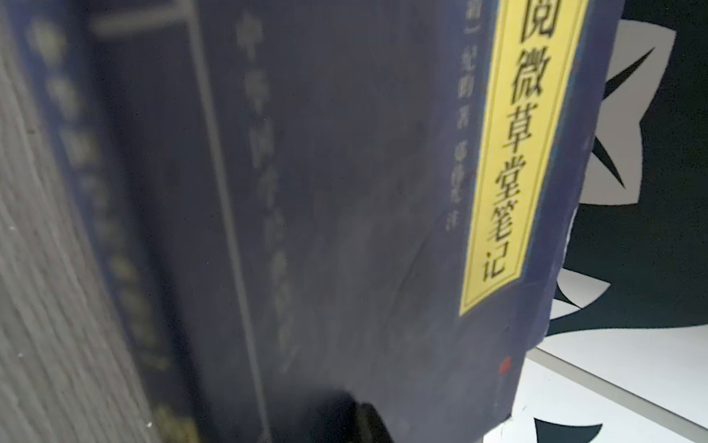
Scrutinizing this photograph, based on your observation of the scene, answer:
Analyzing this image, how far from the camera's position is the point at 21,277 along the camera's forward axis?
3.87 inches

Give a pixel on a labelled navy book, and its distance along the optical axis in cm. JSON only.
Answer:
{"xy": [379, 144], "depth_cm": 8.3}

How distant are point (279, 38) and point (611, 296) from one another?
36.1 centimetres

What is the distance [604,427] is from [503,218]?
0.346 m

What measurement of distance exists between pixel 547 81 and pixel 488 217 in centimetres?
4.2

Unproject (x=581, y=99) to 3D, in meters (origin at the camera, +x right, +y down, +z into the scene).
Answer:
(0.076, -0.039, 0.143)

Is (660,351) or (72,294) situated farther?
(660,351)

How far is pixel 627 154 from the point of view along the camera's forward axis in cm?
29.7

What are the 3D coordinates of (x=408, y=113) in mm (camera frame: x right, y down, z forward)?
(11, -22, 88)

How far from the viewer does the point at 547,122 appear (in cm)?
13.4

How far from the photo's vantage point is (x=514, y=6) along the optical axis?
10.4 cm

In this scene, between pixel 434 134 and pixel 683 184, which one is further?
pixel 683 184

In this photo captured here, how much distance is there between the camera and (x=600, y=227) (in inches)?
12.82

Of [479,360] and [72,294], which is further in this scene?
[479,360]

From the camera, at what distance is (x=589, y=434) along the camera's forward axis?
1.321 ft

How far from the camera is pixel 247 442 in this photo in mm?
75

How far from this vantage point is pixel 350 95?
73 millimetres

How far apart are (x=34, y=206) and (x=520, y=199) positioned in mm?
146
